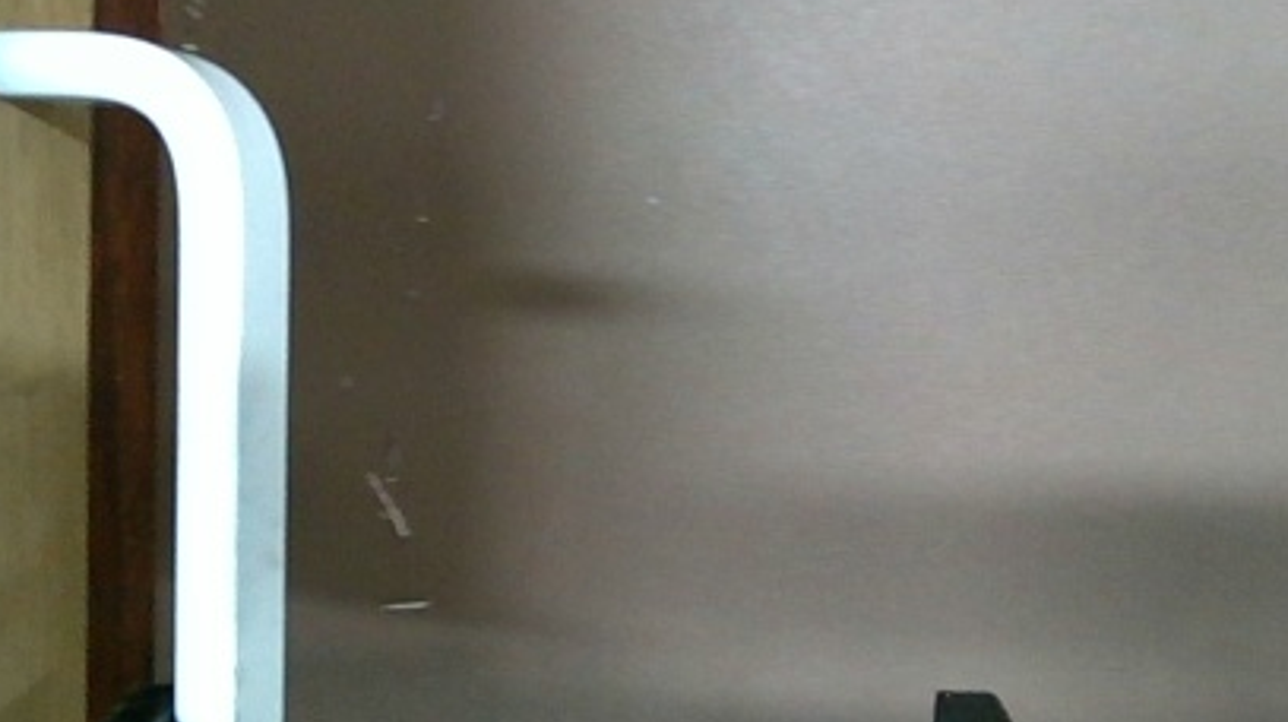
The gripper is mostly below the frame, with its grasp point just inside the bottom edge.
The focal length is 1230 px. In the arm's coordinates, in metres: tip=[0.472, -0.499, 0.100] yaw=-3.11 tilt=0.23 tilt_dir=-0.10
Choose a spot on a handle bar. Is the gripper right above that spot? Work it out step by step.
Handle bar: pixel (235, 435)
Spot straight below the gripper: (717, 505)
Gap right in the picture ≈ -0.028 m
Gap up in the picture ≈ 0.045 m
Picture right, in the arm's axes = (cos(yaw), sin(yaw)) = (cos(-3.11), sin(-3.11)) = (-1.000, -0.032)
Picture up, in the arm's axes = (-sin(yaw), cos(yaw)) = (0.032, -1.000)
Move = gap right · picture right + gap up · picture up = -0.028 · (-1.000, -0.032) + 0.045 · (0.032, -1.000) = (0.029, -0.044) m
Goal = tip + move = (0.472, -0.499) + (0.029, -0.044) = (0.501, -0.543) m
Distance to move = √(0.029² + (-0.044)²) = 0.053 m
Lined up (within 0.02 m)? 0.053 ≥ 0.02, so no
